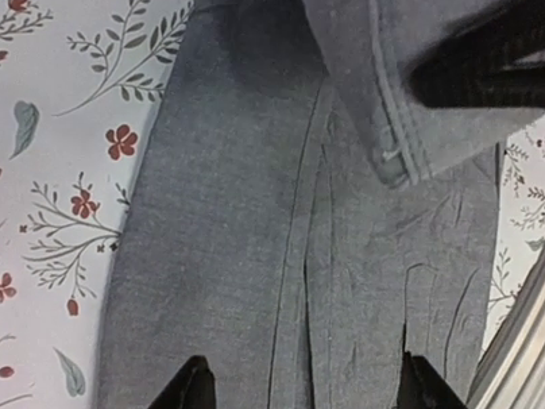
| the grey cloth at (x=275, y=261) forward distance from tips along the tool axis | 126 mm. |
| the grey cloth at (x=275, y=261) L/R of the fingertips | Left. |
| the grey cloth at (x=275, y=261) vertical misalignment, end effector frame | Down 72 mm. |
